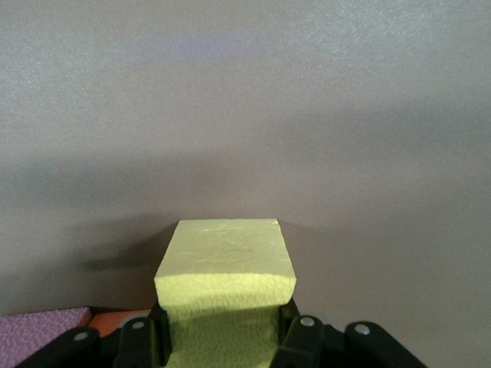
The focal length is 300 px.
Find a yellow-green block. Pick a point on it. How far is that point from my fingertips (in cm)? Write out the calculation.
Where the fingertips would meet: at (227, 293), depth: about 16.4 cm
Yellow-green block: at (224, 277), depth: about 11.8 cm
Forward = object depth - fingertip depth = 11.8 - 16.4 = -4.6 cm
Right of the fingertips: about 0.2 cm
Down from the fingertips: about -2.3 cm
Straight-line distance = sqrt(forward^2 + right^2 + down^2) = sqrt((-4.6)^2 + 0.2^2 + (-2.3)^2) = 5.1 cm
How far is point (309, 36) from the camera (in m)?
0.153
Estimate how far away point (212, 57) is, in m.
0.152
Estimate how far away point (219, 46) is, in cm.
15.1
